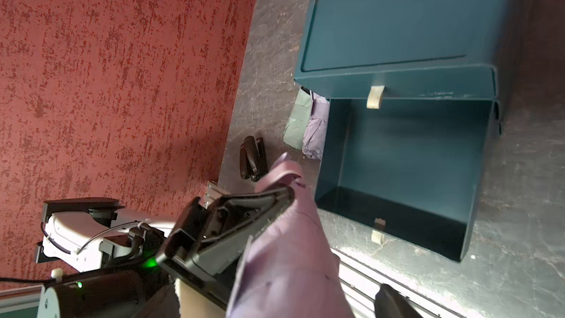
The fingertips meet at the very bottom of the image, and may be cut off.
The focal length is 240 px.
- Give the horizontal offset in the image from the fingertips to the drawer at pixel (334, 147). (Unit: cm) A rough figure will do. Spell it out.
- nine centimetres to the right
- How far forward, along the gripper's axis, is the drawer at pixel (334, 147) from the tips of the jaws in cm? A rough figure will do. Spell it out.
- twenty-nine centimetres
